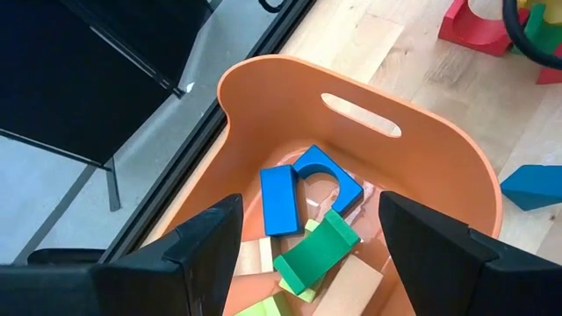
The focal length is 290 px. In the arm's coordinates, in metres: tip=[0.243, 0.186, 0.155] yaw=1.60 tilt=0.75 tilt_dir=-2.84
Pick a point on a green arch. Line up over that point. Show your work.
Green arch: at (316, 254)
Going straight down, the gripper lands at: (335, 239)
Gap right in the image ≈ -0.015 m
Gap up in the image ≈ -0.011 m
Image right, in the arm's axes = (cos(yaw), sin(yaw)) = (cos(1.60), sin(1.60)) = (-0.029, 1.000)
Image up, in the arm's axes = (-sin(yaw), cos(yaw)) = (-1.000, -0.029)
Move = gap right × image right + gap up × image up = -0.015 × (-0.029, 1.000) + (-0.011) × (-1.000, -0.029) = (0.011, -0.015) m
Goal = tip + move = (0.243, 0.186) + (0.011, -0.015) = (0.254, 0.171) m
Length of the move = √(0.011² + (-0.015)²) = 0.019 m
Lined up already (within 0.02 m)? 0.019 < 0.02, so yes
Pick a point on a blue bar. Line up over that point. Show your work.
Blue bar: at (278, 200)
Going straight down, the gripper lands at: (335, 239)
Gap right in the image ≈ -0.049 m
Gap up in the image ≈ 0.036 m
Image right, in the arm's axes = (cos(yaw), sin(yaw)) = (cos(1.60), sin(1.60)) = (-0.029, 1.000)
Image up, in the arm's axes = (-sin(yaw), cos(yaw)) = (-1.000, -0.029)
Move = gap right × image right + gap up × image up = -0.049 × (-0.029, 1.000) + 0.036 × (-1.000, -0.029) = (-0.035, -0.050) m
Goal = tip + move = (0.243, 0.186) + (-0.035, -0.050) = (0.208, 0.136) m
Length of the move = √((-0.035)² + (-0.050)²) = 0.061 m
Lined up already (within 0.02 m)? 0.061 ≥ 0.02, so no
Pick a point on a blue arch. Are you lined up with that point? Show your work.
Blue arch: at (343, 179)
Going straight down, the gripper lands at: (335, 239)
Gap right in the image ≈ 0.008 m
Gap up in the image ≈ 0.050 m
Image right, in the arm's axes = (cos(yaw), sin(yaw)) = (cos(1.60), sin(1.60)) = (-0.029, 1.000)
Image up, in the arm's axes = (-sin(yaw), cos(yaw)) = (-1.000, -0.029)
Move = gap right × image right + gap up × image up = 0.008 × (-0.029, 1.000) + 0.050 × (-1.000, -0.029) = (-0.050, 0.007) m
Goal = tip + move = (0.243, 0.186) + (-0.050, 0.007) = (0.193, 0.193) m
Length of the move = √((-0.050)² + 0.007²) = 0.050 m
Lined up (within 0.02 m)? 0.050 ≥ 0.02, so no
